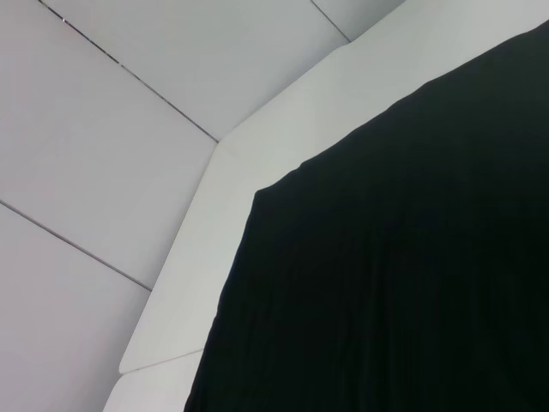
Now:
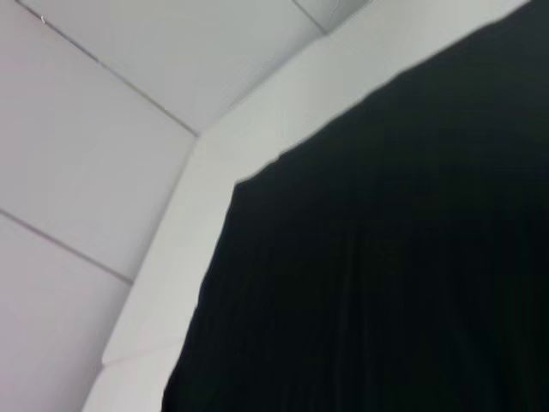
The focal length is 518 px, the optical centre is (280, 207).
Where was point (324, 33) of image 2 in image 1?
[347, 40]
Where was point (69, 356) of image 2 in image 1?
[88, 363]
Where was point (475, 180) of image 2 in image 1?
[511, 195]
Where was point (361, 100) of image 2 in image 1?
[387, 110]
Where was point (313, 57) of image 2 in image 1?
[335, 64]
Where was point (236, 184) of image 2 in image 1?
[257, 194]
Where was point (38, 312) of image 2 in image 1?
[57, 318]
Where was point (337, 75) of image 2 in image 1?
[361, 84]
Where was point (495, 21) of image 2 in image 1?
[528, 31]
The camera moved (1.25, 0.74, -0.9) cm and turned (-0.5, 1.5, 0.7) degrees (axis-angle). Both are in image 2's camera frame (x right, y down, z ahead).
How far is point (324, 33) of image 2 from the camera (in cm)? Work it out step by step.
Match in image 1: (347, 40)
Lens distortion: small
Without the rotation = (347, 40) rotated by (0.5, -1.5, -0.7) degrees = (331, 35)
Parallax in x = 331 - 324 = 7 px, too small to triangulate
Depth: about 102.7 cm
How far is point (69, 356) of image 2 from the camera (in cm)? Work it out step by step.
Match in image 1: (88, 363)
Lens distortion: small
Without the rotation = (88, 363) rotated by (0.5, -1.5, -0.7) degrees = (75, 362)
Parallax in x = 75 - 69 = 6 px, too small to triangulate
Depth: about 93.5 cm
